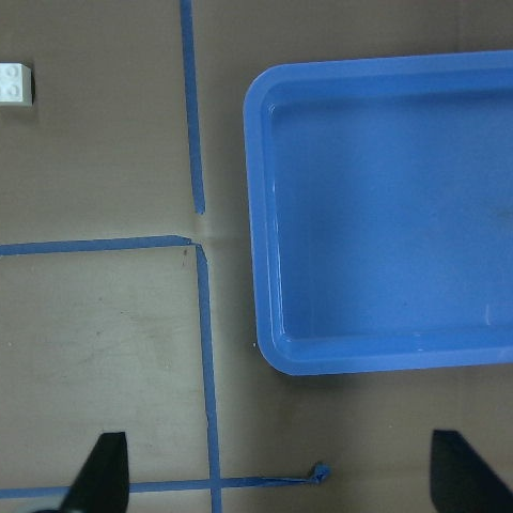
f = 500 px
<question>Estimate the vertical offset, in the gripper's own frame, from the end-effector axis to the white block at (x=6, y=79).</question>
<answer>Up 0.177 m</answer>
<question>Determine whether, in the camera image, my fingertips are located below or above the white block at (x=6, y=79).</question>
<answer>Below</answer>
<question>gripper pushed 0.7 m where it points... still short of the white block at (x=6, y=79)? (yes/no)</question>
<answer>No</answer>
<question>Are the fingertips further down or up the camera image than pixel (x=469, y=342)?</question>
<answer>Down</answer>
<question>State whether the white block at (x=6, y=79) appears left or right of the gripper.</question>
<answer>Left</answer>
